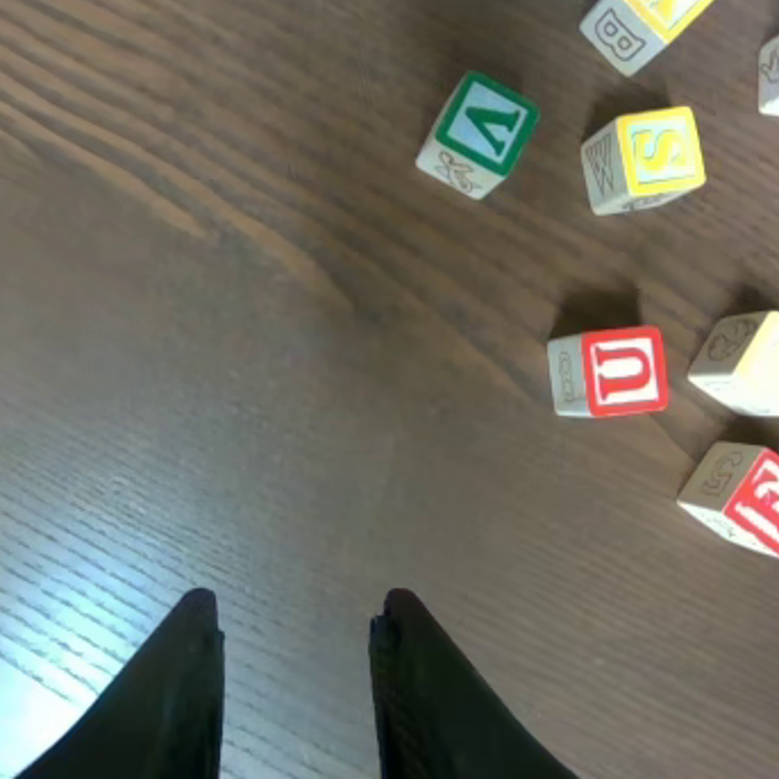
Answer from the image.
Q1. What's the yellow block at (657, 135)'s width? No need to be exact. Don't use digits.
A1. Twenty-eight millimetres

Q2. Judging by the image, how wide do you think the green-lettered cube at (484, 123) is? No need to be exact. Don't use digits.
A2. Thirty-one millimetres

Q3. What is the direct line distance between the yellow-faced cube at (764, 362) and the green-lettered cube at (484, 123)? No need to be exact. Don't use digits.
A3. One hundred thirty-three millimetres

